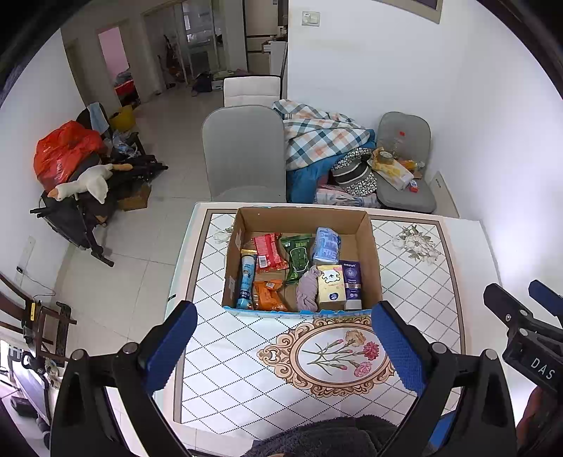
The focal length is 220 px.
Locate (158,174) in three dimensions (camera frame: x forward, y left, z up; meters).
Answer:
(1.796, 1.236, 0.639)

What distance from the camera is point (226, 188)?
1.045 meters

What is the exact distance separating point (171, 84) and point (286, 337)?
17.407 ft

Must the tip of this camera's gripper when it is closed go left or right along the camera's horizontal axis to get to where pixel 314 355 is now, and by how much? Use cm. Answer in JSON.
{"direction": "right", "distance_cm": 6.9}

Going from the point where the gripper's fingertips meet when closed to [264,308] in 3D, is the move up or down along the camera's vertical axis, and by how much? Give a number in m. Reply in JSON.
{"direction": "down", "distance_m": 0.120}

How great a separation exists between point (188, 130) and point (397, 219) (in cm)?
253.6

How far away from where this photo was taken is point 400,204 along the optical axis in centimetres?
105.6

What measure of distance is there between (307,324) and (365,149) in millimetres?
987

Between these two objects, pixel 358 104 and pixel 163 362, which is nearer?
pixel 163 362

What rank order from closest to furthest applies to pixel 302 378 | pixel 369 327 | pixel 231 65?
pixel 302 378 → pixel 369 327 → pixel 231 65

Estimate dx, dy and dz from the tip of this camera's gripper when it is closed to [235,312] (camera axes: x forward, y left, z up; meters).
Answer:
(0.305, 0.104, -0.122)

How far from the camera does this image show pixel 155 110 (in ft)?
8.951

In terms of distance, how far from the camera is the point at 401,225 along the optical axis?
0.630m

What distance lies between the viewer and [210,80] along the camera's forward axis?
108.46 inches

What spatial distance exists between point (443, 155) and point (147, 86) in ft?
16.395

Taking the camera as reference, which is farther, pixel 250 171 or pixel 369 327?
pixel 250 171

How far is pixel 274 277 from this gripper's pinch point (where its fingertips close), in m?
0.409

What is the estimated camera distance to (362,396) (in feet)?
1.258

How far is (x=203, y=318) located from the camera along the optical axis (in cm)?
48.5

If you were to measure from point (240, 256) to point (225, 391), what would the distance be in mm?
343

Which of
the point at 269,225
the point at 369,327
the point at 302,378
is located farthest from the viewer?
the point at 269,225

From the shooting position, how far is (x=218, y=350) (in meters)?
0.446

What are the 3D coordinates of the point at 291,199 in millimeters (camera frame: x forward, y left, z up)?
(1194, -38, 225)

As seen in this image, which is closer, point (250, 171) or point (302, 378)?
point (302, 378)

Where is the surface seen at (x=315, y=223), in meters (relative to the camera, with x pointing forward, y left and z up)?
(0.558, -0.080, 0.043)

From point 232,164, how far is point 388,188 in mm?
854

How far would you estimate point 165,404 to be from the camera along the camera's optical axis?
1.152 feet
